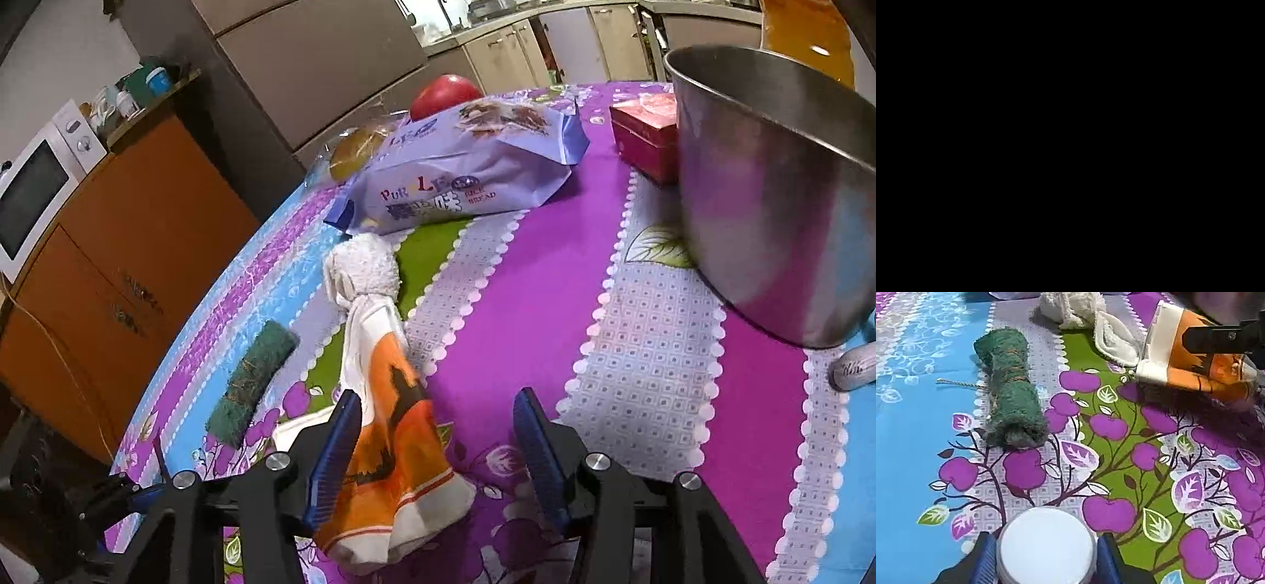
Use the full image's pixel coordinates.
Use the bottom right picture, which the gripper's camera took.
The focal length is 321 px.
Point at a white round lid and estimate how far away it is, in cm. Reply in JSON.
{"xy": [1046, 562], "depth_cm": 11.4}
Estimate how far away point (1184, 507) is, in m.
0.144
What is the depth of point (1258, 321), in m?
0.135
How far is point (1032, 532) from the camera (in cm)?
12.1
